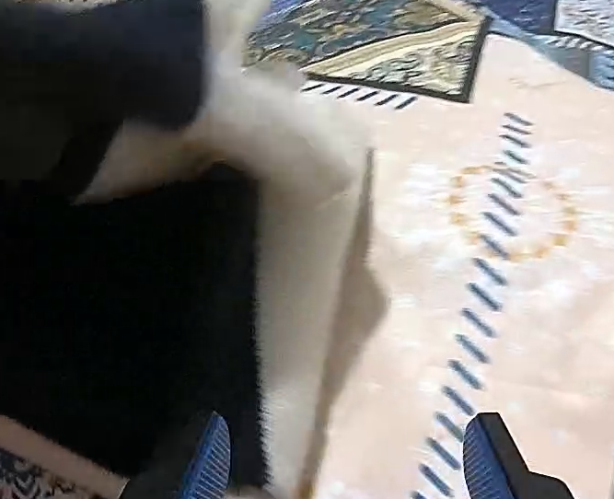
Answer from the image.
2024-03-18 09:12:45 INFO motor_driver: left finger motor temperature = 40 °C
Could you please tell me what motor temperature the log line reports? The log line reports a left finger motor temperature of 40 °C.
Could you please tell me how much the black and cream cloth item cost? I'm sorry, but I can't tell its price from the photo.
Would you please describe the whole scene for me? A black cloth item with a cream border lies on a pale peach fabric decorated with slanted blue dashes, a ring of yellowish marks and patterned patches. A blurry dark shape and some cream material fill the upper left. Two gripper fingers with ridged blue pads reach in from the bottom edge.
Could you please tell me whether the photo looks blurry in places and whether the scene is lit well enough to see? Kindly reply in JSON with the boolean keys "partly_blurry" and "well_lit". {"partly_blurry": true, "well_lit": true}
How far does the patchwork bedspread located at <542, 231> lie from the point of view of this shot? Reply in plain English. Around 8.3 inches.
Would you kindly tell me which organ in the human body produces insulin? The pancreas.
